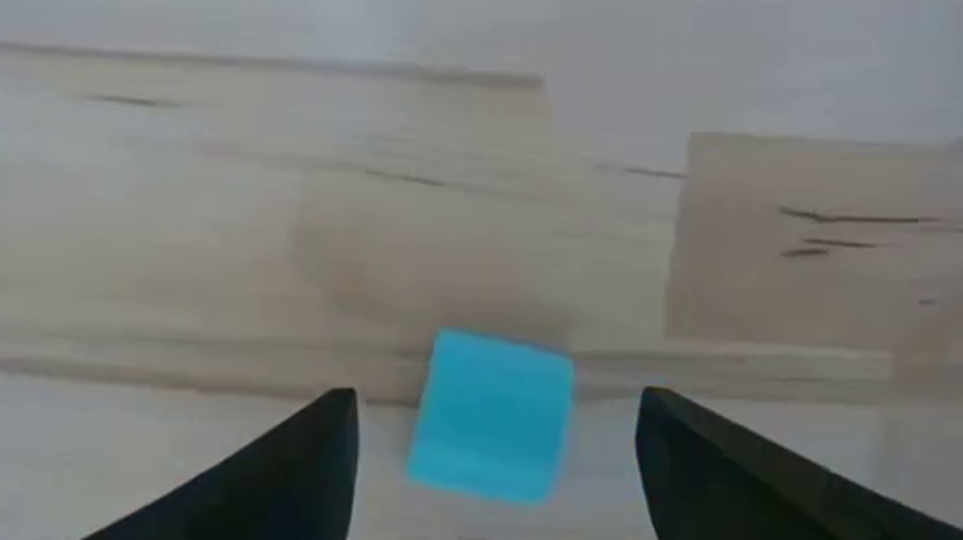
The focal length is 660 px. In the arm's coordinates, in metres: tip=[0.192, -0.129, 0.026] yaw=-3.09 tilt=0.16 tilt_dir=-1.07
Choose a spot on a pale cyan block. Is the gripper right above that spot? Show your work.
Pale cyan block: at (488, 419)
Going straight down, the gripper lands at: (498, 358)
Gap right in the image ≈ -0.002 m
Gap up in the image ≈ -0.013 m
Image right, in the arm's axes = (cos(yaw), sin(yaw)) = (cos(-3.09), sin(-3.09)) = (-0.999, -0.052)
Image up, in the arm's axes = (-sin(yaw), cos(yaw)) = (0.052, -0.999)
Move = gap right × image right + gap up × image up = -0.002 × (-0.999, -0.052) + (-0.013) × (0.052, -0.999) = (0.001, 0.013) m
New position = tip + move = (0.192, -0.129) + (0.001, 0.013) = (0.193, -0.116) m
Length of the move = √(0.001² + 0.013²) = 0.013 m
Lined up (within 0.02 m)? 0.013 < 0.02, so yes
